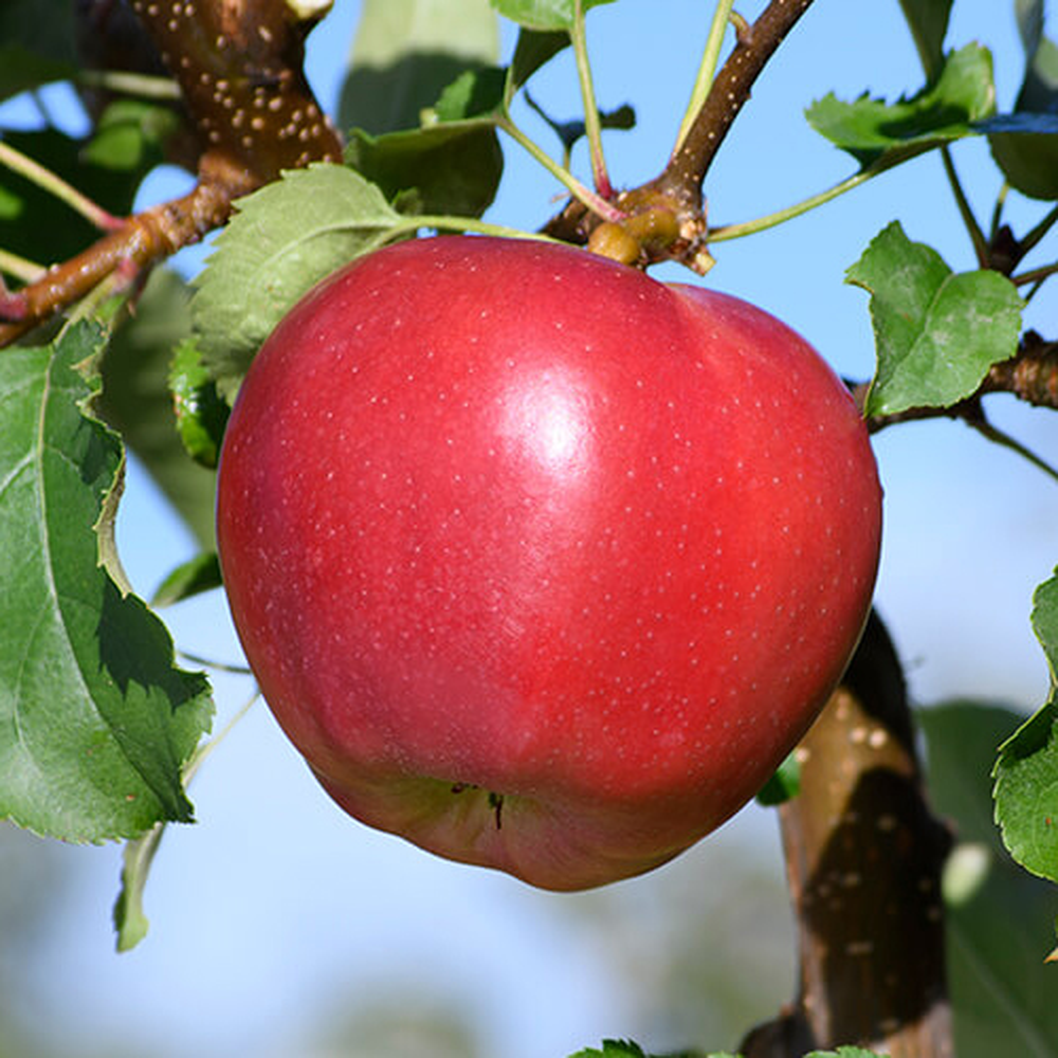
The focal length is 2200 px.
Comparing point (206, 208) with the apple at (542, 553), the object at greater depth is point (206, 208).
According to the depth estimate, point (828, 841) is 380 mm from the camera.
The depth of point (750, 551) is 264 mm.
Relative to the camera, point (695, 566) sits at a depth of 262 mm.
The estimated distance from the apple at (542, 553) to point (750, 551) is 26 mm.
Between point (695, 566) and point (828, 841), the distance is 132 mm.
